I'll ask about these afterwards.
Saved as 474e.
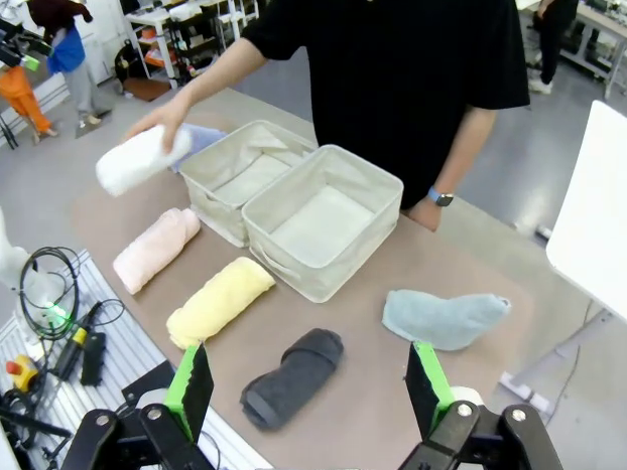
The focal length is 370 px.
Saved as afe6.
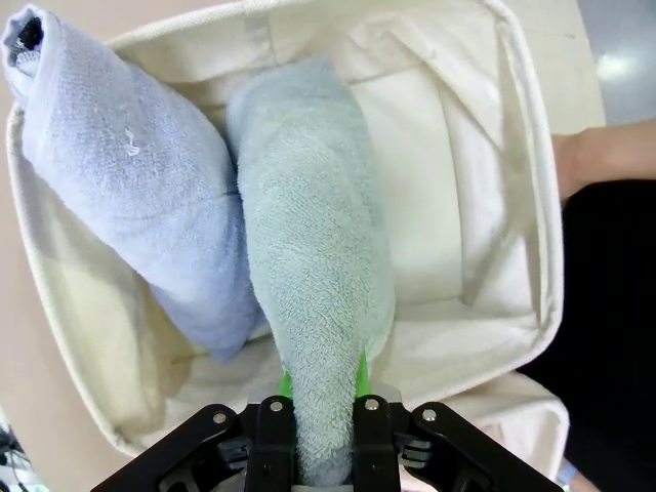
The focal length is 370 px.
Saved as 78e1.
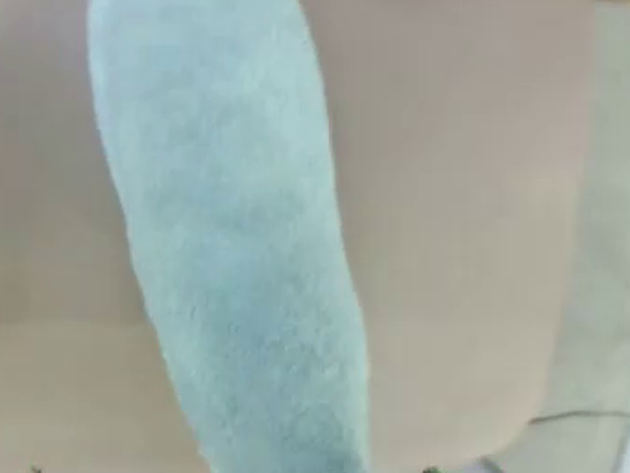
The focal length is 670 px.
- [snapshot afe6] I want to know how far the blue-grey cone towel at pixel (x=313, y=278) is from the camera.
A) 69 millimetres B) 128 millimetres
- B
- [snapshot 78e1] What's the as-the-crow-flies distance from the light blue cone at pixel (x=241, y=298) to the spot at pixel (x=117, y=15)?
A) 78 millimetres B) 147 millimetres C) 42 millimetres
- B
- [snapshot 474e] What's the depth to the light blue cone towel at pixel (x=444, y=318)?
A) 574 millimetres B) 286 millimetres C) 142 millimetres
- A
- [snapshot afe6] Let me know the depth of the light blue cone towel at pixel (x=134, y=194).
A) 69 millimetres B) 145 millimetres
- B
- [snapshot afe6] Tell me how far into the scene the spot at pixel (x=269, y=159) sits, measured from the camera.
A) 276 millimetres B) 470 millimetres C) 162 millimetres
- C
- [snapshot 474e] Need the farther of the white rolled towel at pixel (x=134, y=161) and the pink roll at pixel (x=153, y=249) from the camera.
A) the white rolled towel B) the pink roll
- B
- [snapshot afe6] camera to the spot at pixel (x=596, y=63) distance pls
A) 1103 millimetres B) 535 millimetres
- A
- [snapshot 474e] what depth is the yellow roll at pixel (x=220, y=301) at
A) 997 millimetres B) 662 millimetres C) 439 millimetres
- B
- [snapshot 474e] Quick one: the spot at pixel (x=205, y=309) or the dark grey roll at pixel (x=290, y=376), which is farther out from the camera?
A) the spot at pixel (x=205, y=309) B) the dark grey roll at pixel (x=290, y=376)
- A
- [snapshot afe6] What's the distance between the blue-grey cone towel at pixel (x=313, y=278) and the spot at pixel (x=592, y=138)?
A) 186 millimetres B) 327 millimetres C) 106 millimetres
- B
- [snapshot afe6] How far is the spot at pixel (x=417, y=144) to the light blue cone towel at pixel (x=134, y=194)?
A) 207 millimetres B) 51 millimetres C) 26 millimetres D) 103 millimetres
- A
